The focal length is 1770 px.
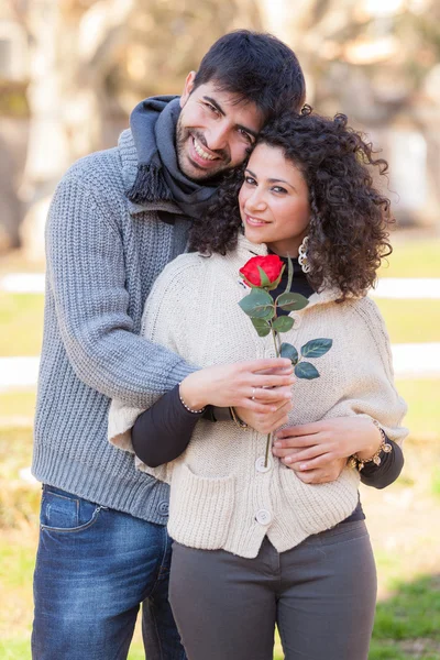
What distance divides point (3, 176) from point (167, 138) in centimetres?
2625

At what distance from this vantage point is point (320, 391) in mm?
4254

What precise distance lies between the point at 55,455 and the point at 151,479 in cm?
26

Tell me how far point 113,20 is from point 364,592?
23841 millimetres

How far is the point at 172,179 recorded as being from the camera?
176 inches

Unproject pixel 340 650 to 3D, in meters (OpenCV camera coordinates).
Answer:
(0.27, 0.72, 3.99)

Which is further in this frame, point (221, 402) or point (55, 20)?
point (55, 20)

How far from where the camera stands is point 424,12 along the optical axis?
37543 millimetres

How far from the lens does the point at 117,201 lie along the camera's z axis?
4364mm

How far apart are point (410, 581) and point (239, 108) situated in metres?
4.36

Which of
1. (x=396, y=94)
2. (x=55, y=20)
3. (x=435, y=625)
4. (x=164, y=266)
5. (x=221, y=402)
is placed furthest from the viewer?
(x=396, y=94)

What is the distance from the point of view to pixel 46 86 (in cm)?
2852

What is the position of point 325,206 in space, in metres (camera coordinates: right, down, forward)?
(0.25, -0.30, 4.23)

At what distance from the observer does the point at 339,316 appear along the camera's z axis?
4353 millimetres

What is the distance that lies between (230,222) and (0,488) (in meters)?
4.45

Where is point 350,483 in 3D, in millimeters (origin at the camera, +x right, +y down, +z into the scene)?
(313, 369, 4244)

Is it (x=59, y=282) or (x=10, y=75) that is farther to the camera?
(x=10, y=75)

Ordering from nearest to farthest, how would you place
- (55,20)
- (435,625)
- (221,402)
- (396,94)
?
(221,402)
(435,625)
(55,20)
(396,94)

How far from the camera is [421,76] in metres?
39.2

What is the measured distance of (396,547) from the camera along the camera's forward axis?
29.6 ft

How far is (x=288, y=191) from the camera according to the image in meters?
4.24

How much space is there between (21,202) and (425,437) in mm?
19022

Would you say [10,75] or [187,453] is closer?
[187,453]
